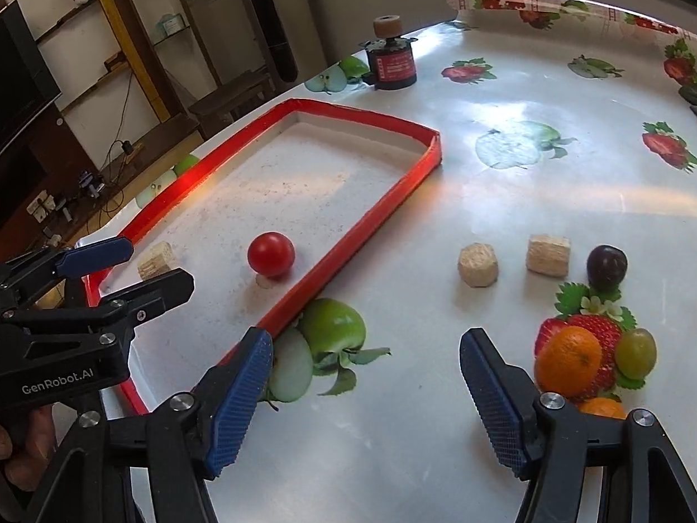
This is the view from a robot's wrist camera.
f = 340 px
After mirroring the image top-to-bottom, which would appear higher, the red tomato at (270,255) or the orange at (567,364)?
the orange

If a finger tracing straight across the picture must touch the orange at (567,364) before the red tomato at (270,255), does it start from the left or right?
right

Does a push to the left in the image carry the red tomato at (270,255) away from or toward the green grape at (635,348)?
away from

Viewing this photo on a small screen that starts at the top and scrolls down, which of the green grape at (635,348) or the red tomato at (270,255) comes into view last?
the green grape

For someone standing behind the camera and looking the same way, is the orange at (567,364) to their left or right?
right

